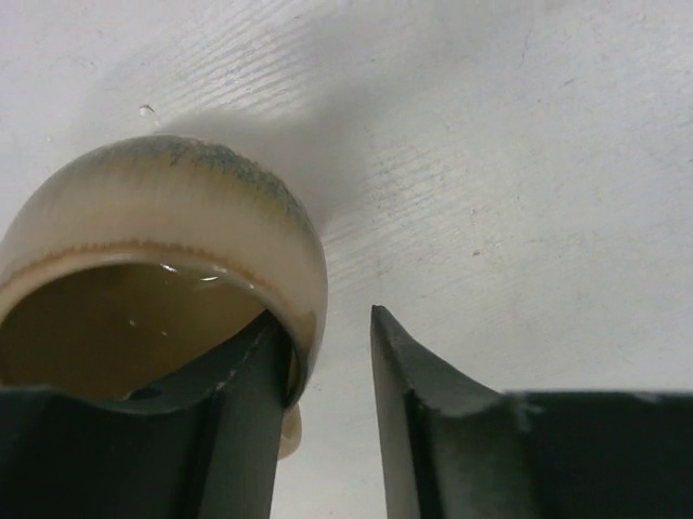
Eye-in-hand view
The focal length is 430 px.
depth at point (354,172) (mm): 186
depth at point (405,131) (mm): 179
depth at point (455,62) (mm): 168
